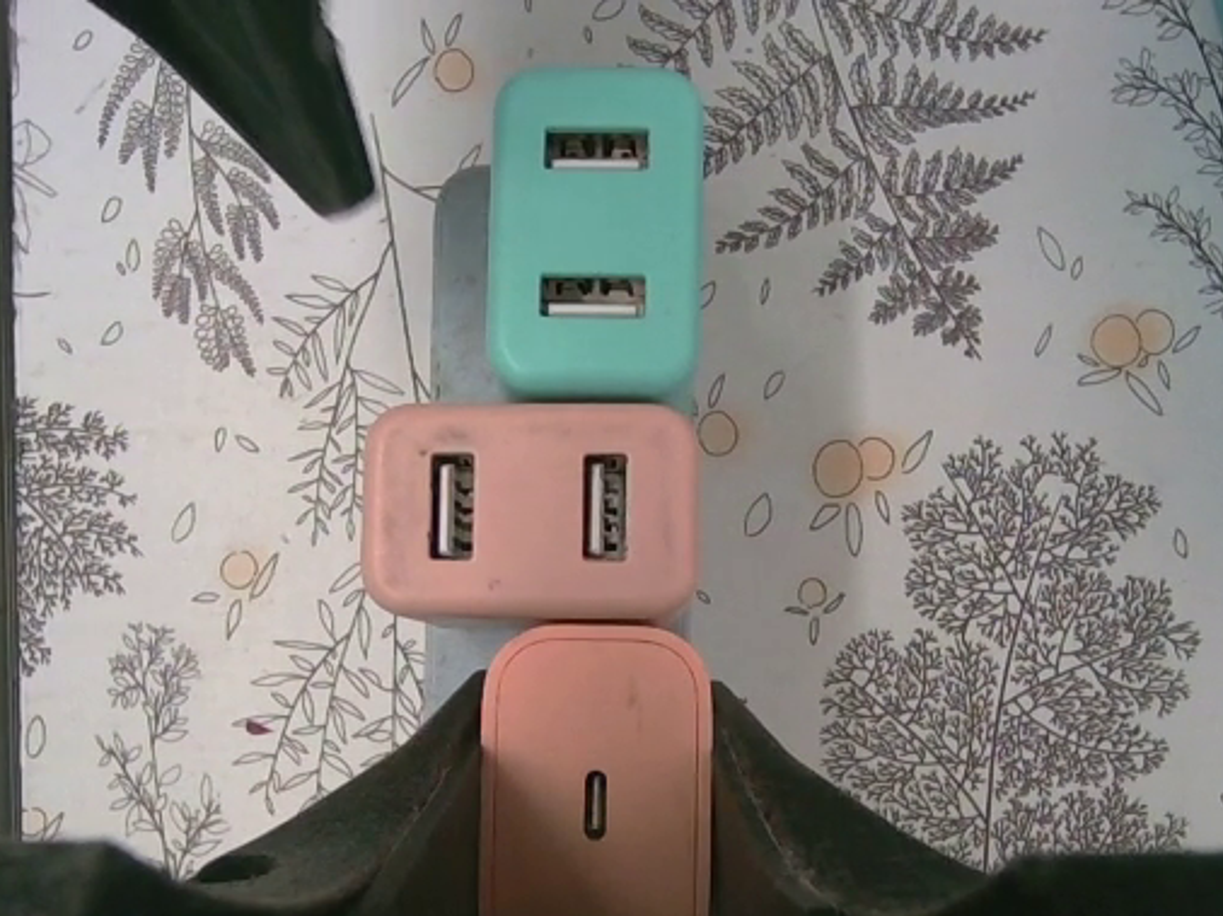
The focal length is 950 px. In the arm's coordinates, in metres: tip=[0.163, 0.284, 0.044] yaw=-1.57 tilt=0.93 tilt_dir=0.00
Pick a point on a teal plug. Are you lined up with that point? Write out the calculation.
Teal plug: at (600, 230)
Where the gripper would land if lowered straight down: (600, 698)
Error right in the picture ≈ 0.000 m
Error up in the picture ≈ 0.058 m
Picture right, in the arm's axes = (cos(yaw), sin(yaw)) = (cos(-1.57), sin(-1.57)) = (0.001, -1.000)
Picture up, in the arm's axes = (-sin(yaw), cos(yaw)) = (1.000, 0.001)
Move = error right × picture right + error up × picture up = 0.000 × (0.001, -1.000) + 0.058 × (1.000, 0.001) = (0.058, 0.000) m
Goal = tip + move = (0.163, 0.284) + (0.058, 0.000) = (0.221, 0.284) m
Length of the move = √(0.058² + 0.000²) = 0.058 m
Lined up (within 0.02 m)? 0.058 ≥ 0.02, so no
